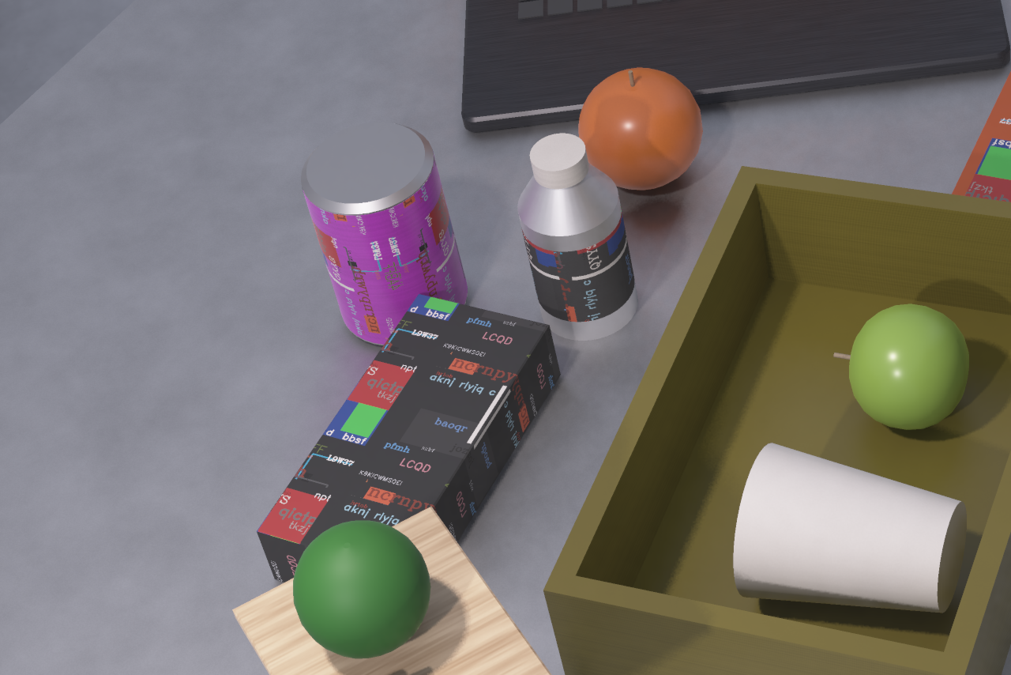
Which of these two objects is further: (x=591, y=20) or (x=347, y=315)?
(x=591, y=20)

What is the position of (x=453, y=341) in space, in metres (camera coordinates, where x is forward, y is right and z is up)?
(1.320, -0.028, -0.002)

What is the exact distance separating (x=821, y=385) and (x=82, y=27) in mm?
1964

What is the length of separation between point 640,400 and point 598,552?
0.290 feet

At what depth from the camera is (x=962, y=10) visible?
58.44 inches

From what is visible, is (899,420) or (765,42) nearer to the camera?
(899,420)

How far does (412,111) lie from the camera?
1.526 metres

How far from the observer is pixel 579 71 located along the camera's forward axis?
1507 mm

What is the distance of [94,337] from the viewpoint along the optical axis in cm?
143.2

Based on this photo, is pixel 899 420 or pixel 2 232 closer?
pixel 899 420

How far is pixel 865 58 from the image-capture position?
57.82 inches

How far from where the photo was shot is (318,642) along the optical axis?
1.001 metres

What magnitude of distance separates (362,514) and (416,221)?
0.173 meters

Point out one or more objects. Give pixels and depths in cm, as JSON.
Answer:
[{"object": "can", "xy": [381, 225], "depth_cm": 131.3}, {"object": "ball", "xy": [361, 589], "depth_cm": 97.9}]

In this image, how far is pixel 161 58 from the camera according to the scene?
5.283 ft

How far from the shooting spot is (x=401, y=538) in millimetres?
1000

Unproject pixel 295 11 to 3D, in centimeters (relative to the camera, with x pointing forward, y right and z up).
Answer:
(162.1, -14.0, 21.6)

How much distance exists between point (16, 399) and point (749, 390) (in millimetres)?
423
